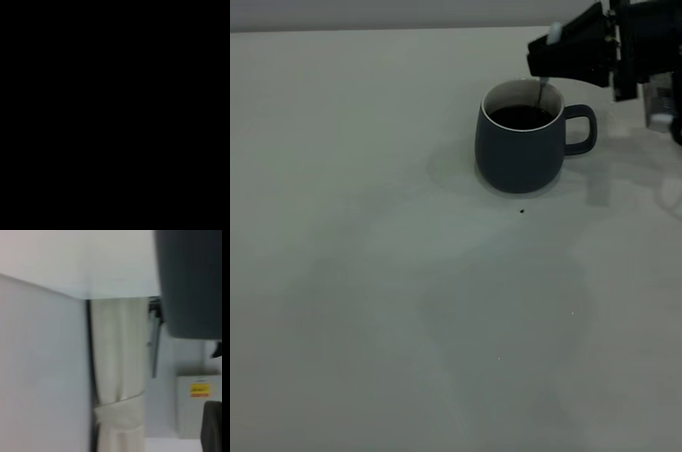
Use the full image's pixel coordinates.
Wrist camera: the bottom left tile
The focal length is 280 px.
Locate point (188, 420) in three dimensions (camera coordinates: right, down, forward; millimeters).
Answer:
(997, 1029, 3591)

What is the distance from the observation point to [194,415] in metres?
3.573

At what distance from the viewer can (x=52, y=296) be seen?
64.3 centimetres

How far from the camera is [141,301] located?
0.925 meters

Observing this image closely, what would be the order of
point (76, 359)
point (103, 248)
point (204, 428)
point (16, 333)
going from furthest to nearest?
point (76, 359)
point (16, 333)
point (103, 248)
point (204, 428)

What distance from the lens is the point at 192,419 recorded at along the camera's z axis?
11.743 feet

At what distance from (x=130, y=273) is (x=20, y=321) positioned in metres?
0.218

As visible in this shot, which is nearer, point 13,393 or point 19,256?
point 19,256

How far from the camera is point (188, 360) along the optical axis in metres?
3.563

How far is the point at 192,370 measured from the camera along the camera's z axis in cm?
356.1

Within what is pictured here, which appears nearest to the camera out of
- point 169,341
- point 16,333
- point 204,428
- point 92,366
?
point 204,428

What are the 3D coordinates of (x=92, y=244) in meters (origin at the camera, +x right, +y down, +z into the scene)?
(-0.019, -0.097, 0.286)

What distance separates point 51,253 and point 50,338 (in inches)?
13.47

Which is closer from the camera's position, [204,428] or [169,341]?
[204,428]

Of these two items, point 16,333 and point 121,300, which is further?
point 121,300

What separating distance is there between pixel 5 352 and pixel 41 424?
8.16 inches

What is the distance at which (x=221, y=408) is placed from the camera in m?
0.111

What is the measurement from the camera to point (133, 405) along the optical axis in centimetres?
97.8

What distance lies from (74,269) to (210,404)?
325mm

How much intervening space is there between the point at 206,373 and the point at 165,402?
657 millimetres

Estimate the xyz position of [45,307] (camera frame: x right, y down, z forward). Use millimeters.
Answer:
(-140, -70, 608)

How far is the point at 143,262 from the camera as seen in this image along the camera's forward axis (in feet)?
1.211

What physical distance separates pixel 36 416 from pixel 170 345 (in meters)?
3.149
